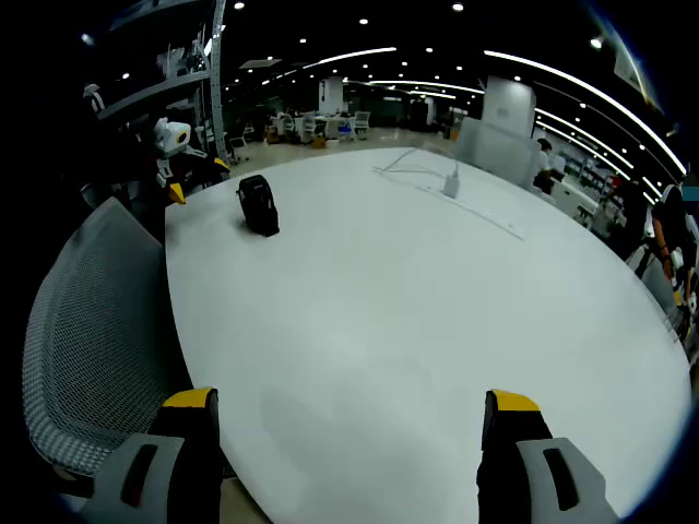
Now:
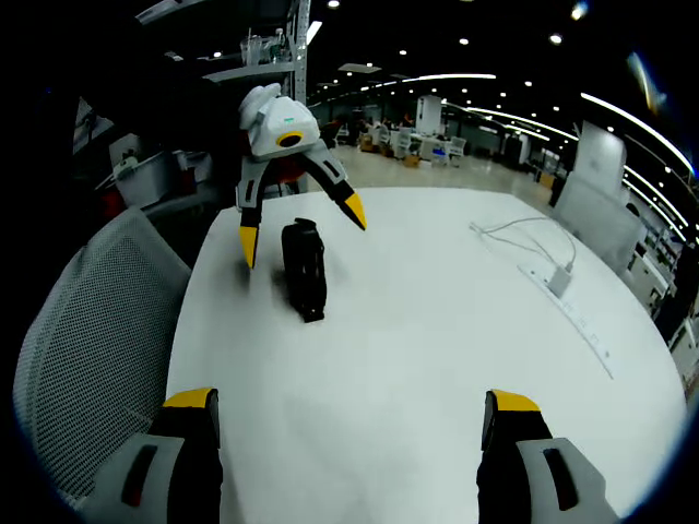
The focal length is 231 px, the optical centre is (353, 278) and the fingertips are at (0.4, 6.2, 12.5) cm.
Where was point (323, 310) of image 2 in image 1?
[277, 226]
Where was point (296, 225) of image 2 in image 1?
[249, 181]
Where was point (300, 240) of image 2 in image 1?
[254, 193]
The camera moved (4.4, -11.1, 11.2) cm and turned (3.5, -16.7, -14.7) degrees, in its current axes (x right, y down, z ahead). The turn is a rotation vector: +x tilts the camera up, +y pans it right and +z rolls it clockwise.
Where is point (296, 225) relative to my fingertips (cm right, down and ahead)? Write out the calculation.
Match in image 1: (249, 181)
Lens distortion: too large to triangulate
Estimated depth ≈ 26.9 cm
Right of the camera ≈ -6.9 cm
Down from the camera ≈ -6.4 cm
From the fingertips = (right, down, depth) − fingertips = (-6.9, -6.4, 26.9) − (0.4, 6.2, 12.5) = (-7.3, -12.6, 14.4) cm
Between the fingers? no
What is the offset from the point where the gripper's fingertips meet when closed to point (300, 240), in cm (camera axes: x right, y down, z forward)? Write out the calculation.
Match in image 1: (254, 193)
Lens distortion: too large to triangulate
Estimated depth ≈ 25.1 cm
Right of the camera = (x − centre x) × depth ÷ focal length = (300 − 353) × 25.1 ÷ 231 = -5.8 cm
Down from the camera = (y − centre y) × depth ÷ focal length = (240 − 278) × 25.1 ÷ 231 = -4.1 cm
From the fingertips = (right, down, depth) − fingertips = (-5.8, -4.1, 25.1) − (0.4, 6.2, 12.5) = (-6.2, -10.3, 12.6) cm
Between the fingers? no
